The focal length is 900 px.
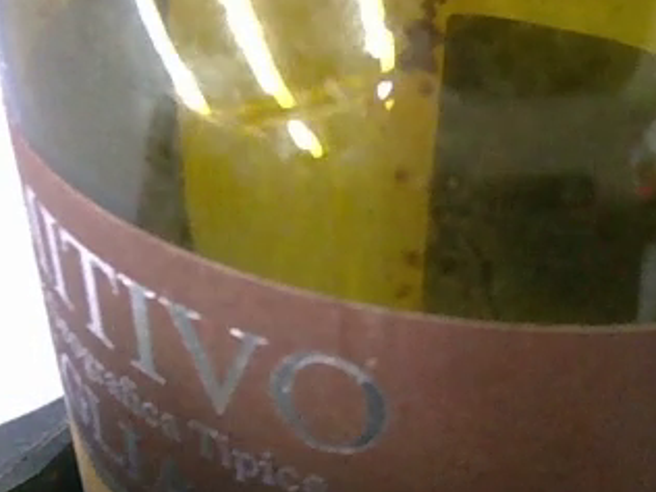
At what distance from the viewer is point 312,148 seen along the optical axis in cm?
5.6

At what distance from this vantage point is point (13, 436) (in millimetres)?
108

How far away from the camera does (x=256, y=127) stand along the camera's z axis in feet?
0.188

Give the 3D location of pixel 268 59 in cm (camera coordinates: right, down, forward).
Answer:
(-0.3, -1.2, 5.7)

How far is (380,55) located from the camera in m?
0.056

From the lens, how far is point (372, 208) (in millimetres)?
55

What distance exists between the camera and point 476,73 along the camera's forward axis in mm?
55

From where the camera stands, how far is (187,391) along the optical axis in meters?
0.064

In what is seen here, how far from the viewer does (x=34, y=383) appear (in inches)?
23.97

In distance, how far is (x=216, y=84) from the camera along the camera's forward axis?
5.8 centimetres
